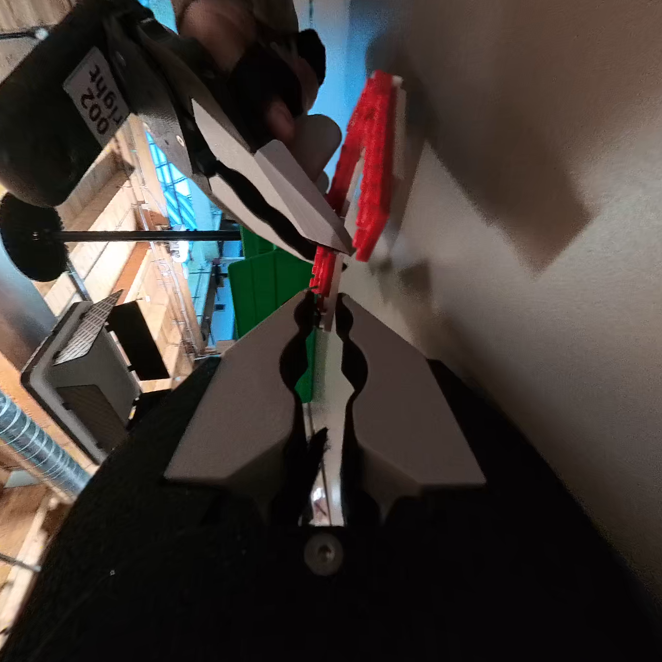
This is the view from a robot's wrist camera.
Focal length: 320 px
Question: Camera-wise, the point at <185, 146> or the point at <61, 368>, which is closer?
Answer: point at <185, 146>

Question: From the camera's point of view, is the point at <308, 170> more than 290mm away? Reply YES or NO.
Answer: NO

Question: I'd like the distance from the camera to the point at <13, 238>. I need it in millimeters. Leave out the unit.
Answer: 1294

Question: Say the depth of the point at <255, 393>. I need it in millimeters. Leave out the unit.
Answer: 83

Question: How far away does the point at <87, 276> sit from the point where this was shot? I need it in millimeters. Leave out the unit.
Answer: 4368

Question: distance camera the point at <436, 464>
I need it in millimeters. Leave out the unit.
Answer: 68

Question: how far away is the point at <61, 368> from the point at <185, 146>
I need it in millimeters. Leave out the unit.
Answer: 507

